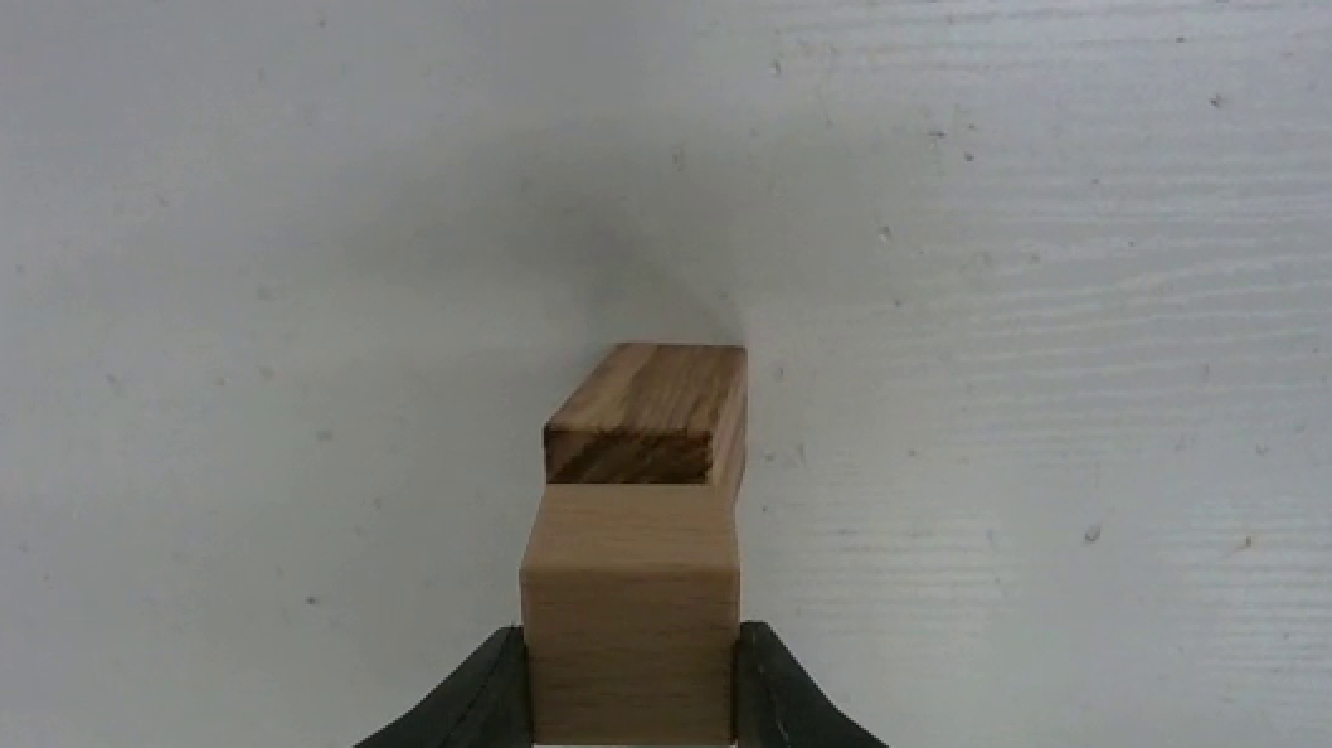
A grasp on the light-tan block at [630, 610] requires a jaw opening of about 3cm.
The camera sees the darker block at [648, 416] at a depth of 17cm.
